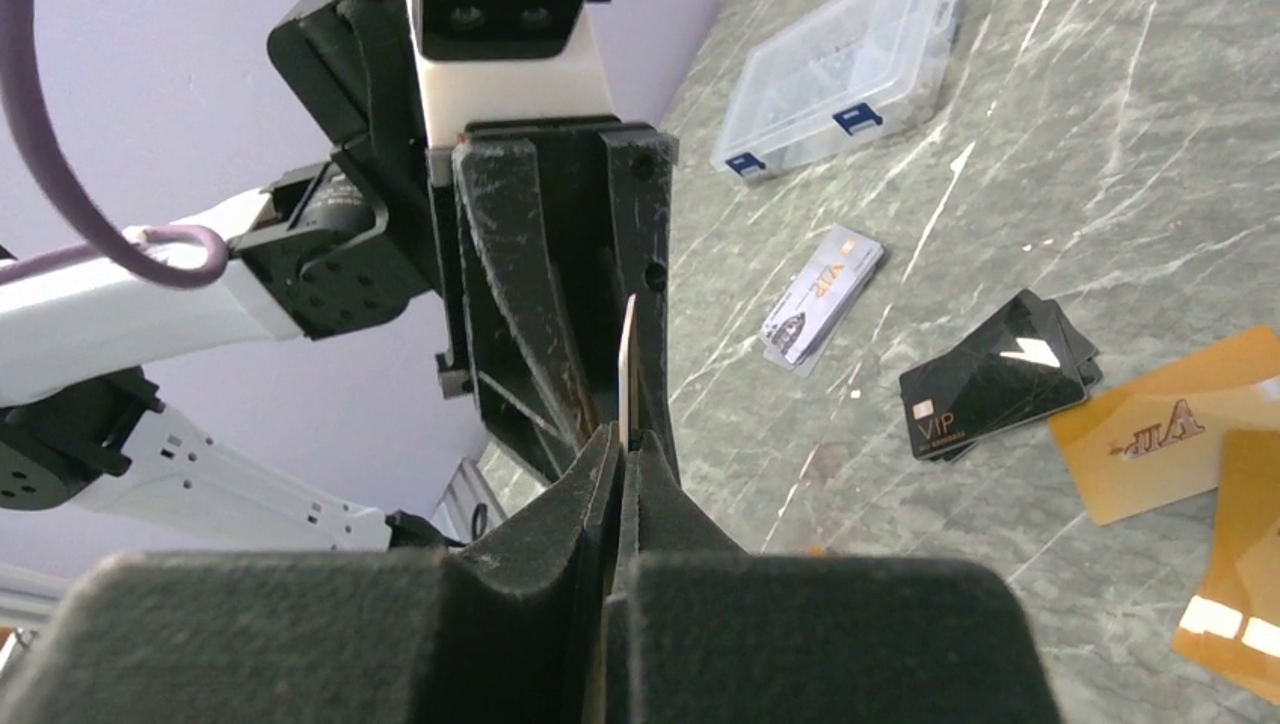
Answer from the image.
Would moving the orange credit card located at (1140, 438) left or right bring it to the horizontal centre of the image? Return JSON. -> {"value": "left"}
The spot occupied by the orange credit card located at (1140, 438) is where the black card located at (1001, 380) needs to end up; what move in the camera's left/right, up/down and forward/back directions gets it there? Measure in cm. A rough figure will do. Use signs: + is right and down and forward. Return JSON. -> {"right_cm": 3, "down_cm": 2, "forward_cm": -6}
